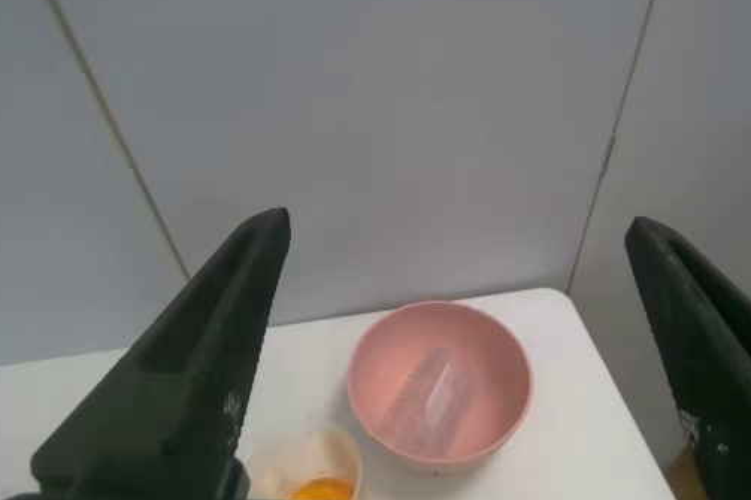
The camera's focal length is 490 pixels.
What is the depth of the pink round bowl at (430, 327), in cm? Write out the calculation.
Real size ≈ 13.9 cm
Edges: (379, 442), (499, 322)
Apparent size = √((499 - 379)² + (442 - 322)²) = 170 px
Depth = focal length · real size / apparent size = 490 · 13.9 / 170 = 40.1 cm
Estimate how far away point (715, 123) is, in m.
0.449
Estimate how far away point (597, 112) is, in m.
0.416
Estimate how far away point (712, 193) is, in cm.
51.4
